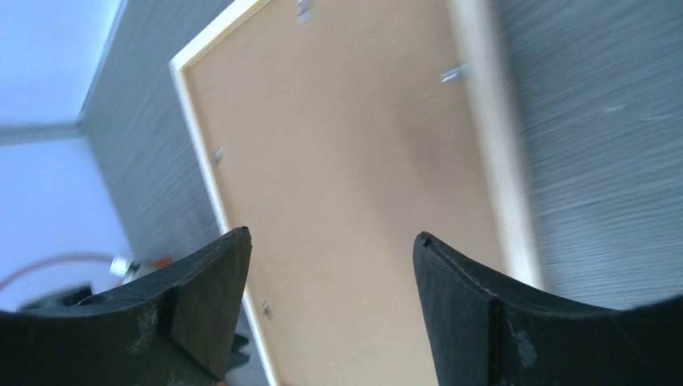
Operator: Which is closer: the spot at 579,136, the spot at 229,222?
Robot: the spot at 579,136
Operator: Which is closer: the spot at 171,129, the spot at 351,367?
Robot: the spot at 351,367
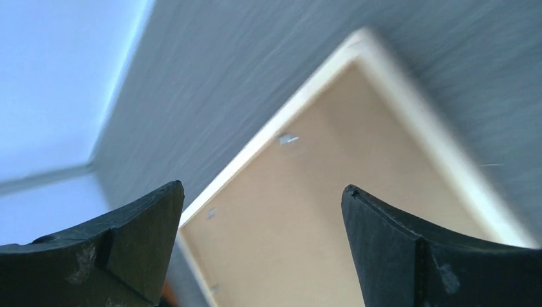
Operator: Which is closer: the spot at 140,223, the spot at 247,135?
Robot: the spot at 140,223
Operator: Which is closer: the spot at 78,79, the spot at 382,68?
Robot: the spot at 382,68
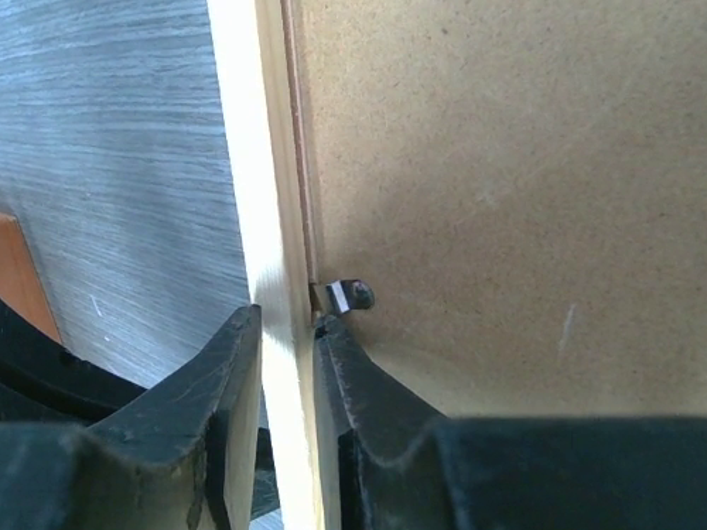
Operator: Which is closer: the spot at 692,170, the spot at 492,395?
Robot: the spot at 692,170
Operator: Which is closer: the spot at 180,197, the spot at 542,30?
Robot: the spot at 542,30
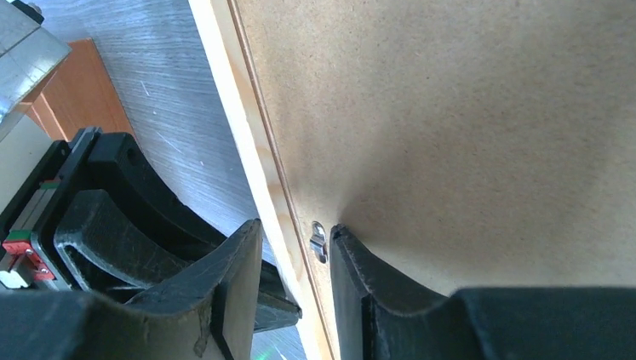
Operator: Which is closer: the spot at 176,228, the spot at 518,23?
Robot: the spot at 518,23
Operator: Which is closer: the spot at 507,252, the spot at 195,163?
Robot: the spot at 507,252
